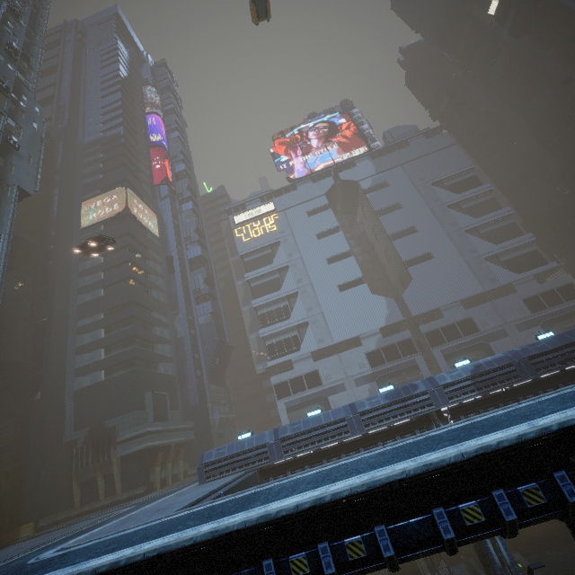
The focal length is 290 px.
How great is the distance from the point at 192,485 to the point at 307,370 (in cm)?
2694

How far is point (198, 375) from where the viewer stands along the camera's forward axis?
143 ft

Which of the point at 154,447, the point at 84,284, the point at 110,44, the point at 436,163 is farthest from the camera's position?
the point at 110,44

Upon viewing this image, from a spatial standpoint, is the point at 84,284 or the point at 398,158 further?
the point at 398,158

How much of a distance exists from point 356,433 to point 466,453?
50.1ft

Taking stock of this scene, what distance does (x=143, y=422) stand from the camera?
107 ft

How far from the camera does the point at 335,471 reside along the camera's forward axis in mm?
8891

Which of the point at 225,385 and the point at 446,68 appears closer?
the point at 225,385

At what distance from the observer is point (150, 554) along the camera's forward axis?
6.59 meters

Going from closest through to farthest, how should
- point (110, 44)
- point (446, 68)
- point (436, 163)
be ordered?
point (436, 163) < point (446, 68) < point (110, 44)

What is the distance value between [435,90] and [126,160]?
225ft

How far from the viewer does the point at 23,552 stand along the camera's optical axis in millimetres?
14484

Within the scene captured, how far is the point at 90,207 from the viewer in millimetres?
48531

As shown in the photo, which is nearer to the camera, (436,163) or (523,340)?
(523,340)

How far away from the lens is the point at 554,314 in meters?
43.3

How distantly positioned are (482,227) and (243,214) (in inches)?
1814

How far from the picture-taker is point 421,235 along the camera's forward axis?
5244cm

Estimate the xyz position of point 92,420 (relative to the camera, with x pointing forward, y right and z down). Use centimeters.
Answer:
(3359, -2273, 1559)

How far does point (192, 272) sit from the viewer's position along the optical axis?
5353cm

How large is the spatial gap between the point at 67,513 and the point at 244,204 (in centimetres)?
5597

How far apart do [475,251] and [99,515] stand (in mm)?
59847

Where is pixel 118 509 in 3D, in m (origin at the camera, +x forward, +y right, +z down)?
(23.08, -13.59, 17.85)

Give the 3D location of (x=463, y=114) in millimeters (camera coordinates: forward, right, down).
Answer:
(60938, 37229, -36658)
